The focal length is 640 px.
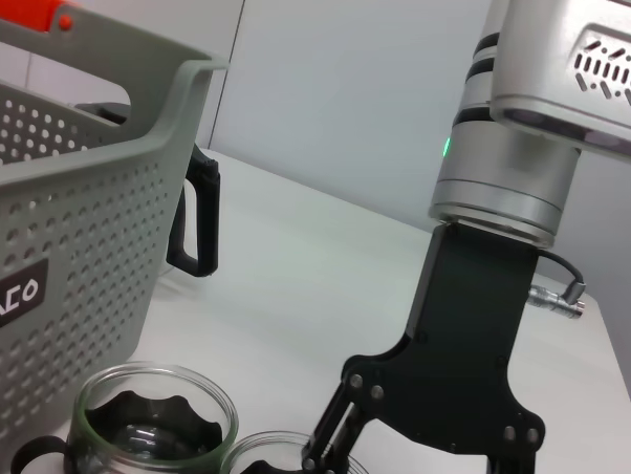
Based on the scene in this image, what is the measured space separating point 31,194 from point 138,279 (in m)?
0.12

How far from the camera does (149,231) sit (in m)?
0.34

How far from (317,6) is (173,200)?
585 millimetres

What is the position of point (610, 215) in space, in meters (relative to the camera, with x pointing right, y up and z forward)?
(0.373, 0.027, 0.821)

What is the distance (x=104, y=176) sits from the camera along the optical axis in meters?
0.27

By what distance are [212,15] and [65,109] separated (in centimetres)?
48.9

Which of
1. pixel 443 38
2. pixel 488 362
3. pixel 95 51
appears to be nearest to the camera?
pixel 488 362

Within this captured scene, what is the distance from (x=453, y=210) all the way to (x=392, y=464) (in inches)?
7.63

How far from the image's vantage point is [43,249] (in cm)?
24.6

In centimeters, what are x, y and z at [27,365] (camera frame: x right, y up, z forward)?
(-11.9, -5.3, 26.4)

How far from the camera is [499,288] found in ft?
0.83

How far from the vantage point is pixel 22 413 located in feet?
0.90

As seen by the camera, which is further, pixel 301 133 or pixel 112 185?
pixel 301 133

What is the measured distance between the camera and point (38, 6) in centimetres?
39.8

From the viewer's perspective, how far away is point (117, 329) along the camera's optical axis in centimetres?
34.0

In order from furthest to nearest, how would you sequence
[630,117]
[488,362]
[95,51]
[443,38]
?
[443,38] > [95,51] > [488,362] > [630,117]

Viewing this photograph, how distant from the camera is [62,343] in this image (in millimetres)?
285

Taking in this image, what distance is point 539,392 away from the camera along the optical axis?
0.53m

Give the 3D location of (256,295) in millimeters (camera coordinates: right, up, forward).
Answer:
(-50, -49, 539)

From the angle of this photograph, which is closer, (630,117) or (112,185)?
(630,117)

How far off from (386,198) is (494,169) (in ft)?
2.13

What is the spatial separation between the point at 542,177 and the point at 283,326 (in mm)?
293

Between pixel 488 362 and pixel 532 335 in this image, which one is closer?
pixel 488 362
